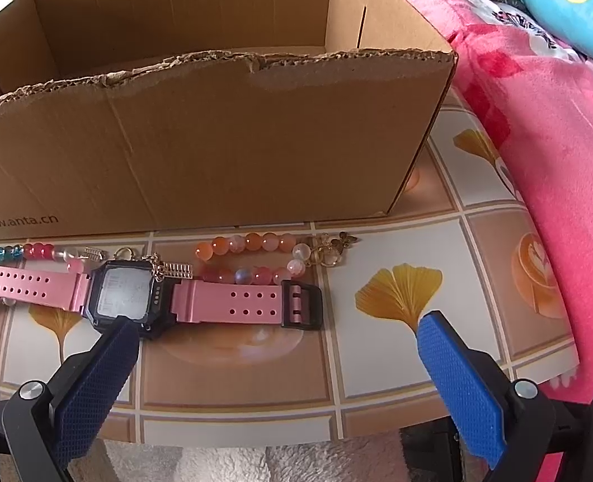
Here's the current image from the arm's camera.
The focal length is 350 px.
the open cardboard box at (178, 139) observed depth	13.2 cm.
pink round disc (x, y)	No pink round disc in view.
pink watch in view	Yep.
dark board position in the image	Not in the image.
